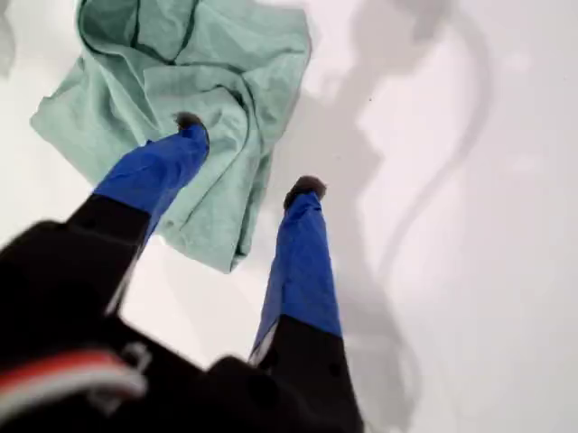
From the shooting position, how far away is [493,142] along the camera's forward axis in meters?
0.25

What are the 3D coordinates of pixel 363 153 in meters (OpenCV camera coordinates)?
(0.049, -0.040, 0.278)

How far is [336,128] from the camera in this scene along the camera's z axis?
0.28 m

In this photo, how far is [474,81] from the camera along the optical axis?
0.822 ft

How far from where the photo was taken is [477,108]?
0.827 ft

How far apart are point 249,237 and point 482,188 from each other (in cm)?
15.2

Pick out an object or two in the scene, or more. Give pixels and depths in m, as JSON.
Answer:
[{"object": "t-shirt", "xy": [181, 100], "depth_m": 0.277}]

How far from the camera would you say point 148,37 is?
290 millimetres

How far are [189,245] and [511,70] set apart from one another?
228 mm

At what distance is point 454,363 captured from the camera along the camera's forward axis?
0.28m

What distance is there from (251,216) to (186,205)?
0.04 meters

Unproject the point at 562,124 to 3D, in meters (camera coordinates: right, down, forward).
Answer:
(0.148, -0.050, 0.239)

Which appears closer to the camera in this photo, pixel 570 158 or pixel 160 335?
pixel 570 158

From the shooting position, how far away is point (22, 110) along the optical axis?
0.37 meters

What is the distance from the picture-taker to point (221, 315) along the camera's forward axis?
336mm

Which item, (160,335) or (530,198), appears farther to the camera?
(160,335)

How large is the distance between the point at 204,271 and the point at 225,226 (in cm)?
5.4
